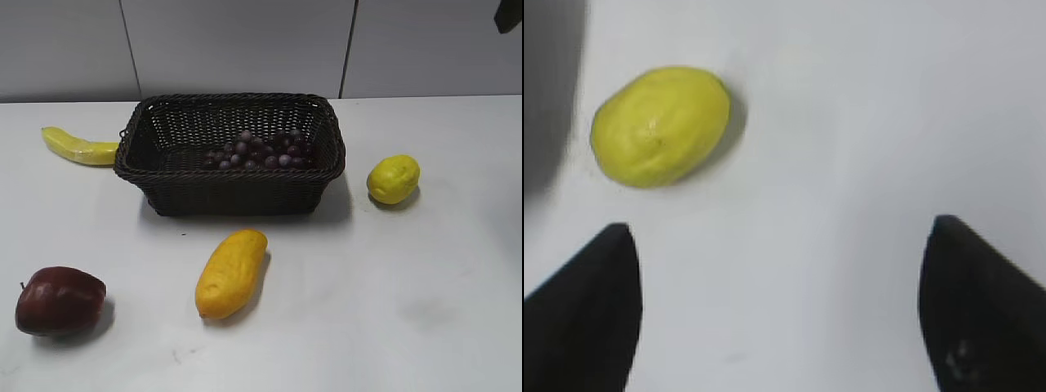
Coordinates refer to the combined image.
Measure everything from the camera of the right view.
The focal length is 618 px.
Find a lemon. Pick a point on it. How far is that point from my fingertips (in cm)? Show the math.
Where the fingertips would meet: at (783, 272), depth ≈ 12.1 cm
Lemon: at (658, 127), depth ≈ 32.0 cm
Ahead = object depth - fingertip depth = 32.0 - 12.1 = 19.9 cm
Right of the fingertips ≈ -6.7 cm
Down from the fingertips ≈ -3.3 cm
Distance = √(ahead² + right² + down²) = √(19.9² + (-6.7)² + (-3.3)²) = 21.3 cm
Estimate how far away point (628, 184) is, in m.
0.337
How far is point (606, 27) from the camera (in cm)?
37.9
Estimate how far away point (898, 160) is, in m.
0.384
